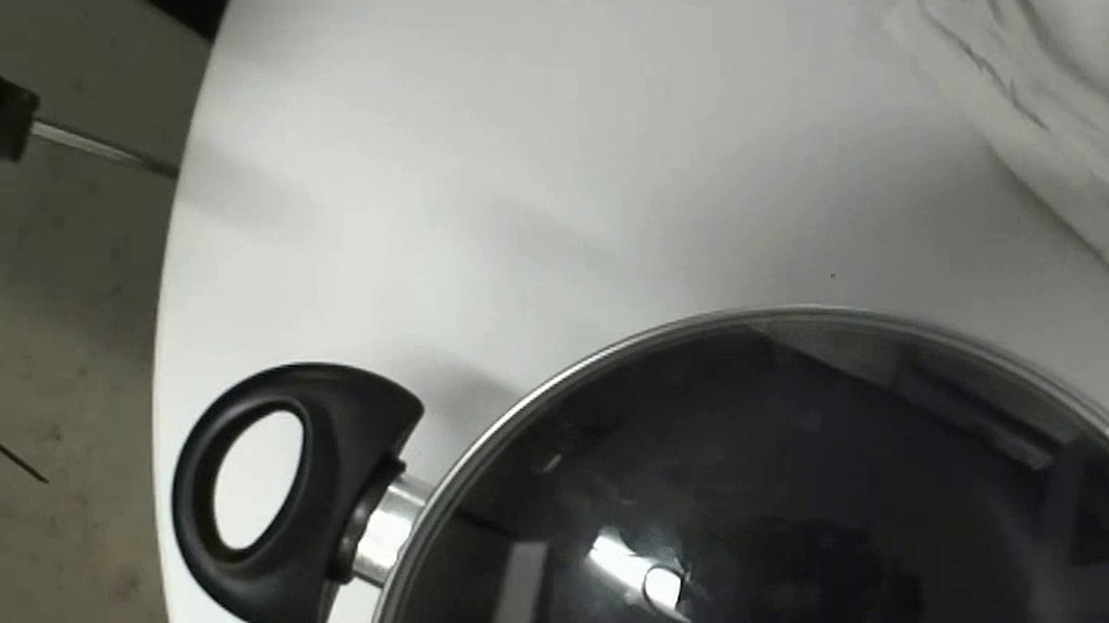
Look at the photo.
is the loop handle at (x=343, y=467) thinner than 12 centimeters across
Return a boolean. true
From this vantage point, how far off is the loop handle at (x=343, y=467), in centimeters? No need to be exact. 30 centimeters
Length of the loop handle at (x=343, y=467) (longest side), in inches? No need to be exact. 3 inches
